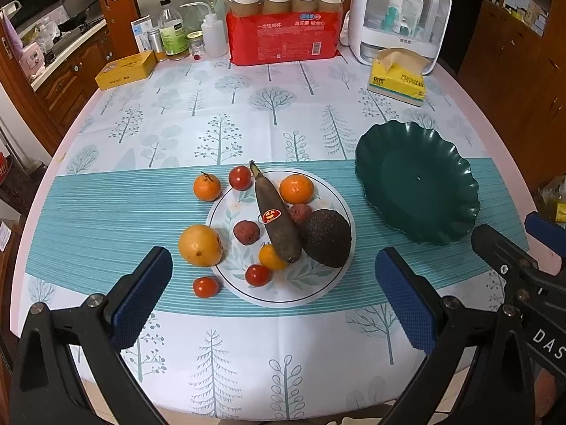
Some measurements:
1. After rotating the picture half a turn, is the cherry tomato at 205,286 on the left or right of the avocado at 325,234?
right
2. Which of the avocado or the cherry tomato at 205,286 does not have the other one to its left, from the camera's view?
the cherry tomato
